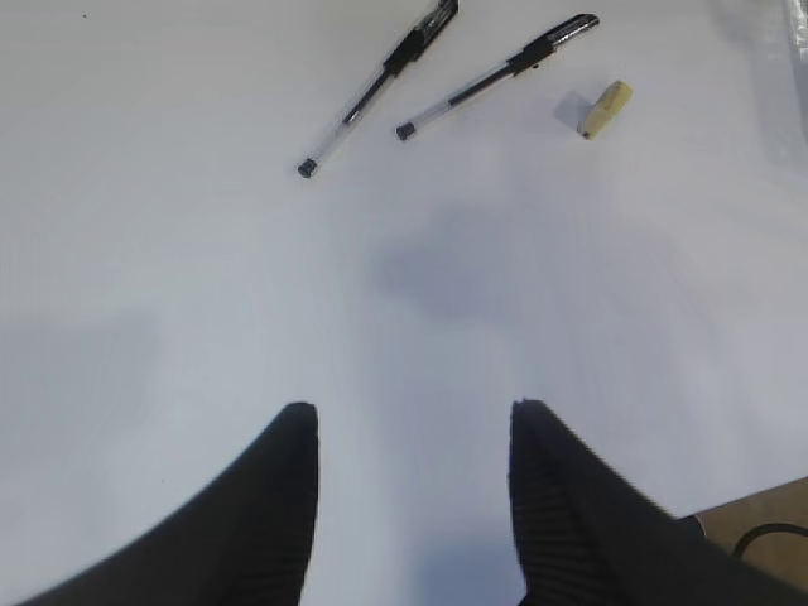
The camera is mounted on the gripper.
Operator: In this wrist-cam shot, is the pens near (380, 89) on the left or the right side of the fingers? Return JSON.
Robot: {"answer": "left"}
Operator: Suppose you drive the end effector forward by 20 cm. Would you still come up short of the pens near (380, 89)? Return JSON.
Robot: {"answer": true}
